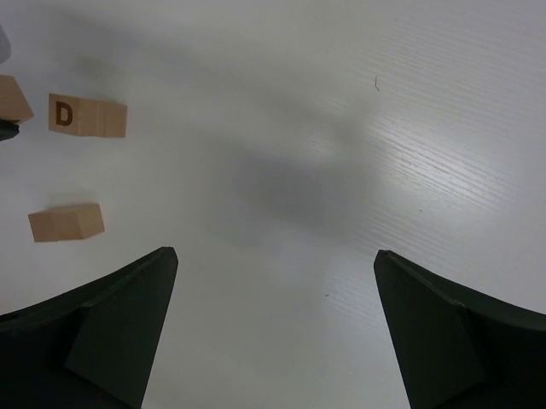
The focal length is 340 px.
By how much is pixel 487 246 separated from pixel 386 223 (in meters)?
0.085

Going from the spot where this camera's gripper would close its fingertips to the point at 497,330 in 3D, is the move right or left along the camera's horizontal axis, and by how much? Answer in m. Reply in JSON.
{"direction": "right", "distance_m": 0.046}

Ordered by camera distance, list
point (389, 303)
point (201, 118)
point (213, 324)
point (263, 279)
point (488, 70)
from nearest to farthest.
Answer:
point (389, 303) → point (488, 70) → point (201, 118) → point (263, 279) → point (213, 324)

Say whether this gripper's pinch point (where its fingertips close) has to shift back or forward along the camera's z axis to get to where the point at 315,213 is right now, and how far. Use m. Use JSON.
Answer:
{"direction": "forward", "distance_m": 0.153}

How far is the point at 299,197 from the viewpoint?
11.86 inches

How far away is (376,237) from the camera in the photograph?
0.969ft

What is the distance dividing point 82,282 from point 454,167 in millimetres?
393

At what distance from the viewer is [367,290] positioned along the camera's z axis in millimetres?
308

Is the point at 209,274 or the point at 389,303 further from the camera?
the point at 209,274

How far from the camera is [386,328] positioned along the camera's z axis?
0.312 m

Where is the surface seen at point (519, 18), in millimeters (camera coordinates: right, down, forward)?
(174, -138, 240)

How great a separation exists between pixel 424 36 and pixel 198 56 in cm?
18.6

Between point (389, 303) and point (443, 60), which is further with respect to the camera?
point (443, 60)

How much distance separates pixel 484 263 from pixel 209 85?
11.12 inches

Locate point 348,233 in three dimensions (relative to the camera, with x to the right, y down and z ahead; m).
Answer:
(0.062, 0.022, 0.300)

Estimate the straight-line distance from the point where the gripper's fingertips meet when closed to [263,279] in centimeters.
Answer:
18.4

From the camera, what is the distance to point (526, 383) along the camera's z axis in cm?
6.0

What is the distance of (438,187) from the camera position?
0.906 feet

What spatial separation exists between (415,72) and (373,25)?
49mm

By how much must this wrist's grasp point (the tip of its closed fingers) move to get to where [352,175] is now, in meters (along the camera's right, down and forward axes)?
(0.066, -0.050, 0.139)

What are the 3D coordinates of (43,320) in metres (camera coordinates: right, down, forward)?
(-0.050, 0.024, 0.070)

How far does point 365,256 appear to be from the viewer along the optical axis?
30.1 centimetres

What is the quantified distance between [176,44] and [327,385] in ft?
1.168

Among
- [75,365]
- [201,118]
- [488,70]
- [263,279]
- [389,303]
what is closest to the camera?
[75,365]

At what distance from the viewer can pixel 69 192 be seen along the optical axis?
0.350 m

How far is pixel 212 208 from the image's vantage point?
32.0cm
